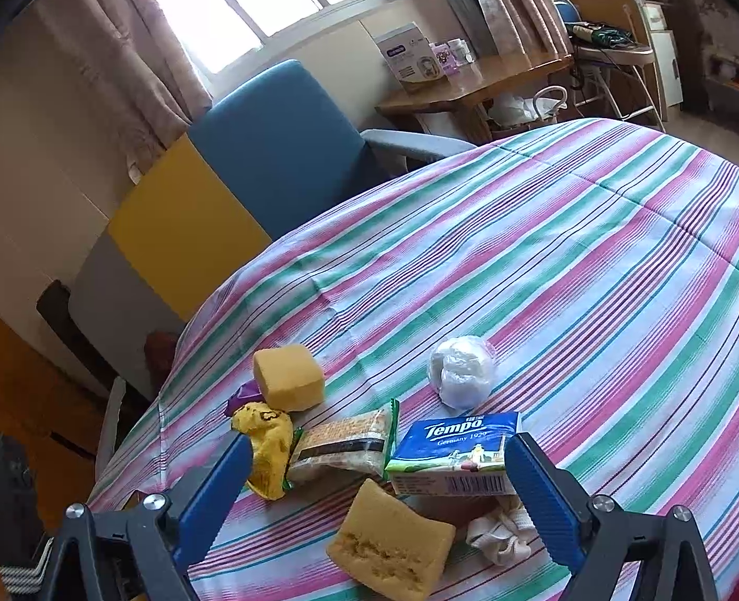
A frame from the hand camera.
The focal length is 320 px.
Query: What's the camera's distance to the point at (387, 196)?
Result: 42.8 cm
Query: How far off is the point at (590, 180) from whoever took this picture?
Result: 28.9 cm
Query: Estimate how far from the lens the point at (329, 178) is.
Result: 83.7 cm
Query: What's the distance to the point at (395, 530) from the camera position?
Result: 14.6 cm
Query: Tell me the distance from the camera to the point at (480, 333).
Result: 24.7 cm
Query: Does the gap between the lens and the point at (405, 321) exceed 40 cm? Reply YES or NO.
Result: NO
Query: Kindly provide the distance between the point at (590, 180) and the point at (329, 178).
Result: 68.2 cm
Query: Camera distance of the point at (382, 387)?
Result: 26.1 cm
